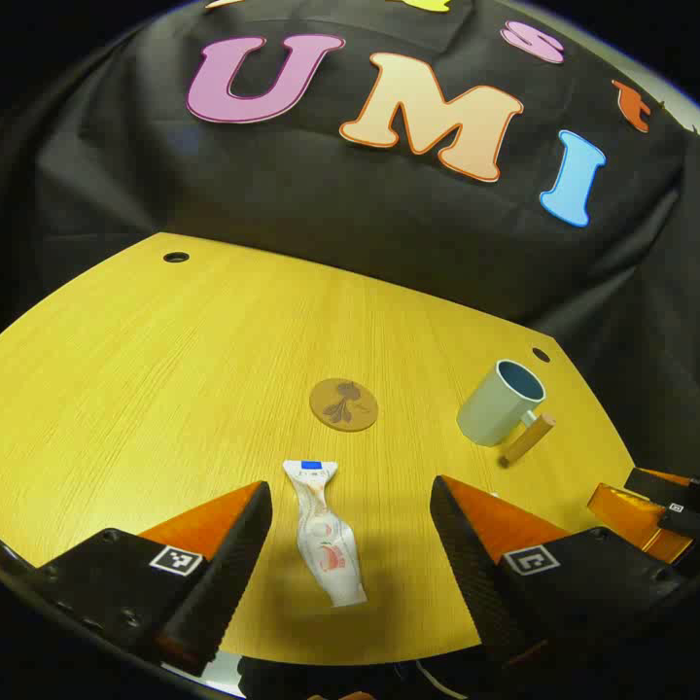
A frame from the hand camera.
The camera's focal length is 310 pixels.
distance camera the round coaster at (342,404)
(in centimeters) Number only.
33.9
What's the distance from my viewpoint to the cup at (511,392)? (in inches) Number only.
11.4
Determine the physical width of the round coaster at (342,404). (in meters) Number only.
0.077
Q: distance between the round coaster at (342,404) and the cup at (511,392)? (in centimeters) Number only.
18.3
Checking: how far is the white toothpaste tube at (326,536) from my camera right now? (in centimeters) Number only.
19.8
